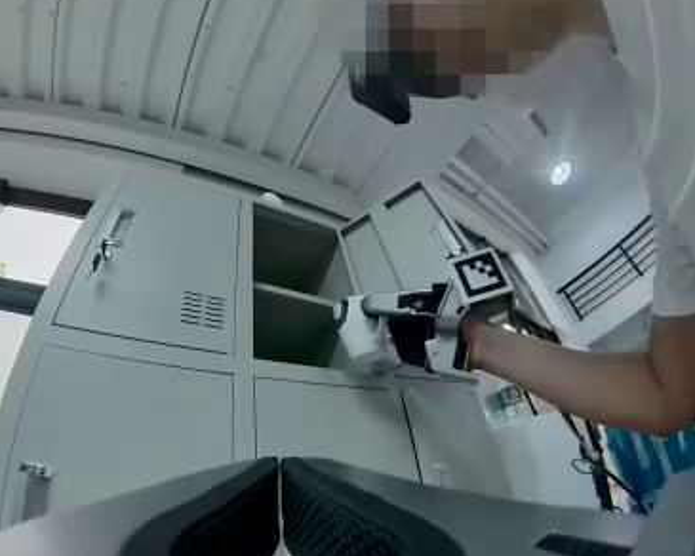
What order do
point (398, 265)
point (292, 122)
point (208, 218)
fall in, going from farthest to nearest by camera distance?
point (292, 122) > point (398, 265) > point (208, 218)

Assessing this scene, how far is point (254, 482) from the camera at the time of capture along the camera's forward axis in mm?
76

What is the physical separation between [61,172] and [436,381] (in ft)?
6.151

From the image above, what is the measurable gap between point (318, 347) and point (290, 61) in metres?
1.454

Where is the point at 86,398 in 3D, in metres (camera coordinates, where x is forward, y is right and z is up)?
(0.222, -0.293, -0.134)

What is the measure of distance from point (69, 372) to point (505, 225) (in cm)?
636.2

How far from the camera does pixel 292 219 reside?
0.728 meters

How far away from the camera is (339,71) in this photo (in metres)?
1.433

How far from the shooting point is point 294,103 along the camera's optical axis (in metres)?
1.505

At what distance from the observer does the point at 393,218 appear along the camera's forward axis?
28.90 inches

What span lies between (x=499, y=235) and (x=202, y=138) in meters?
5.712

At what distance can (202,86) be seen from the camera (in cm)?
127.5

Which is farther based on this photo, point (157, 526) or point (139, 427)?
point (139, 427)

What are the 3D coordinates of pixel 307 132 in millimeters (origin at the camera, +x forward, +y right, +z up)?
(1655, -207, 875)

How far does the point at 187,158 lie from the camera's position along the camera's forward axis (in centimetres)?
134.9

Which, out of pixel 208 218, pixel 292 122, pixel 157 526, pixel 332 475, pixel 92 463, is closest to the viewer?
pixel 157 526

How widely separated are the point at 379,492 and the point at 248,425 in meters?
0.314

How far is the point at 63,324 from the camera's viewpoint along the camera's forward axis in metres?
0.252

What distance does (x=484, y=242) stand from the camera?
583.5cm

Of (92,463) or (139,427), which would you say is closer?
(92,463)

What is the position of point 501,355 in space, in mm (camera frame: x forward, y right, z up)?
(332, 187, -86)

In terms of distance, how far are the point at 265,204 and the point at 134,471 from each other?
619 mm

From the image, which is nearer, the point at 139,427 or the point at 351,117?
the point at 139,427
